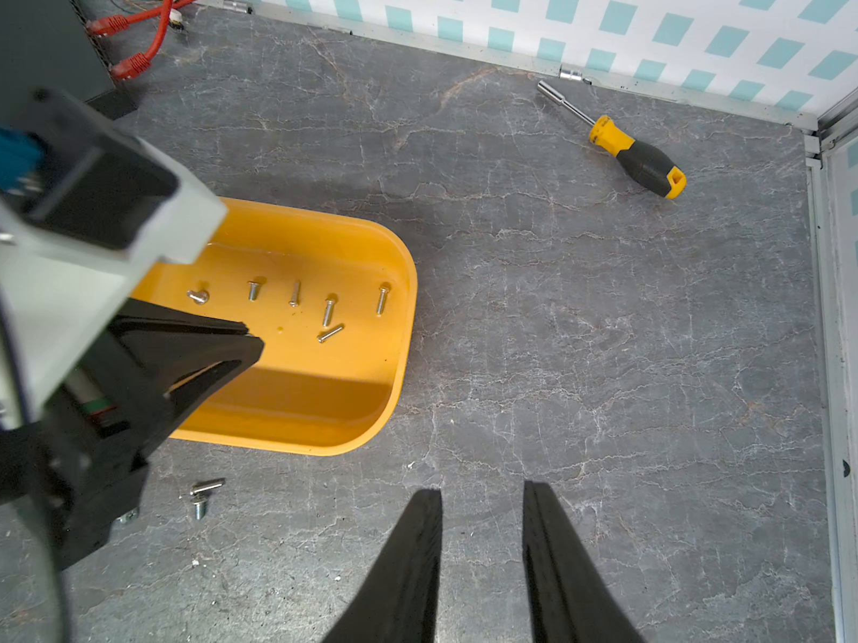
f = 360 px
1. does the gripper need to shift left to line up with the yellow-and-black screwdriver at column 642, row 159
no
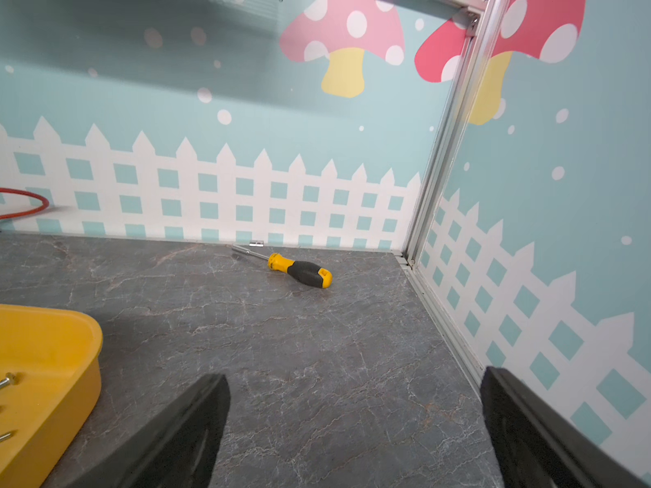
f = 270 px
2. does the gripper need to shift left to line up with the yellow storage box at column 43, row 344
yes
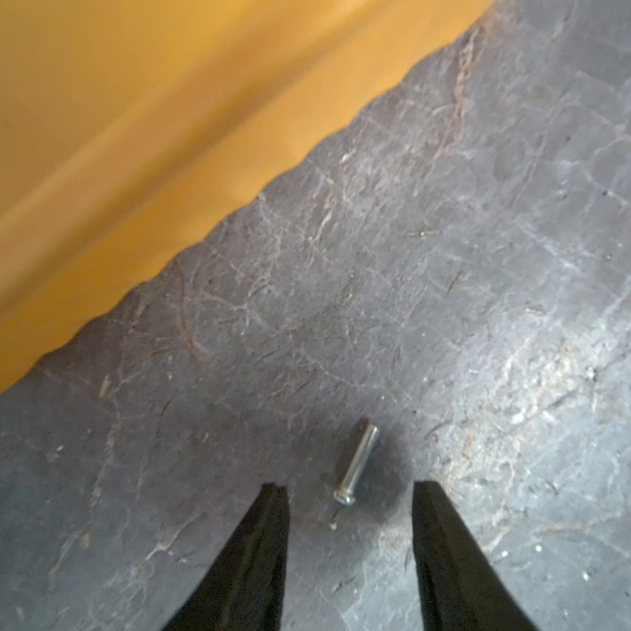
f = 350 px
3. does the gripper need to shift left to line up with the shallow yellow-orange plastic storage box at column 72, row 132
yes
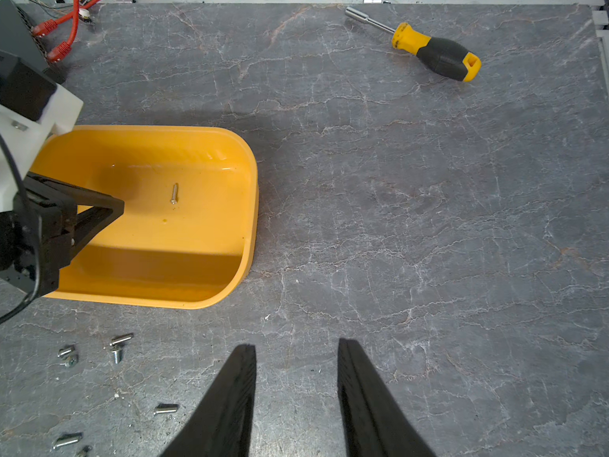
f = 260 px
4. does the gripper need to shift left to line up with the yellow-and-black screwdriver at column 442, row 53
no
